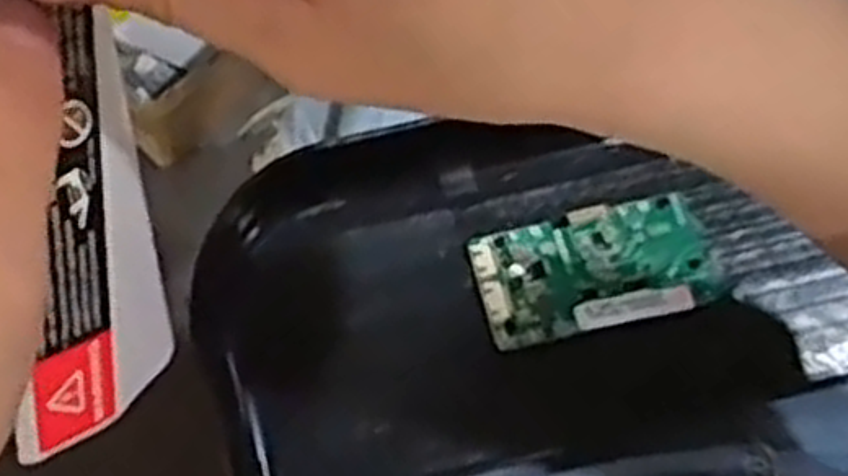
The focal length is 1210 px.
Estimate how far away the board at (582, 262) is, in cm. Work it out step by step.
Edges: (479, 296), (711, 242)
True size ≈ 10.0 cm
Apparent size = √((711 − 479)² + (296 − 242)²) = 238 px
Distance from the camera = focal length × true size ÷ apparent size = 1210 × 10.0 ÷ 238 = 50.8 cm
